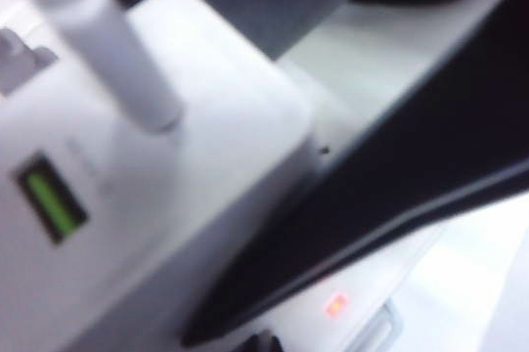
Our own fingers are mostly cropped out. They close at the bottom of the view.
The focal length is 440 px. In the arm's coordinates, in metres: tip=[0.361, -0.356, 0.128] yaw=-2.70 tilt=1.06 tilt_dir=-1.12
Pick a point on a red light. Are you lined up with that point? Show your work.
Red light: pixel (335, 304)
Spot straight below the gripper: (264, 342)
Gap right in the image ~ 0.017 m
Gap up in the image ~ 0.015 m
Image right, in the arm's axes = (cos(yaw), sin(yaw)) = (cos(-2.70), sin(-2.70)) = (-0.904, -0.427)
Image up, in the arm's axes = (-sin(yaw), cos(yaw)) = (0.427, -0.904)
Move = gap right * image right + gap up * image up = 0.017 * (-0.904, -0.427) + 0.015 * (0.427, -0.904) = (-0.009, -0.021) m
New position = tip + move = (0.361, -0.356) + (-0.009, -0.021) = (0.352, -0.377) m
Length of the move = sqrt((-0.009)**2 + (-0.021)**2) = 0.023 m
Lined up (within 0.02 m)? 0.023 >= 0.02, so no
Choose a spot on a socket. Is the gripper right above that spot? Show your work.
Socket: pixel (372, 341)
Spot straight below the gripper: (264, 342)
Gap right in the image ~ 0.028 m
Gap up in the image ~ 0.008 m
Image right, in the arm's axes = (cos(yaw), sin(yaw)) = (cos(-2.70), sin(-2.70)) = (-0.904, -0.427)
Image up, in the arm's axes = (-sin(yaw), cos(yaw)) = (0.427, -0.904)
Move = gap right * image right + gap up * image up = 0.028 * (-0.904, -0.427) + 0.008 * (0.427, -0.904) = (-0.022, -0.019) m
New position = tip + move = (0.361, -0.356) + (-0.022, -0.019) = (0.339, -0.375) m
Length of the move = sqrt((-0.022)**2 + (-0.019)**2) = 0.029 m
Lined up (within 0.02 m)? 0.029 >= 0.02, so no
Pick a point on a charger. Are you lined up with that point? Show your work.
Charger: pixel (134, 203)
Spot straight below the gripper: (264, 342)
Gap right in the image ~ -0.012 m
Gap up in the image ~ 0.007 m
Image right, in the arm's axes = (cos(yaw), sin(yaw)) = (cos(-2.70), sin(-2.70)) = (-0.904, -0.427)
Image up, in the arm's axes = (-sin(yaw), cos(yaw)) = (0.427, -0.904)
Move = gap right * image right + gap up * image up = -0.012 * (-0.904, -0.427) + 0.007 * (0.427, -0.904) = (0.014, -0.001) m
New position = tip + move = (0.361, -0.356) + (0.014, -0.001) = (0.375, -0.357) m
Length of the move = sqrt(0.014**2 + (-0.001)**2) = 0.014 m
Lined up (within 0.02 m)? 0.014 < 0.02, so yes
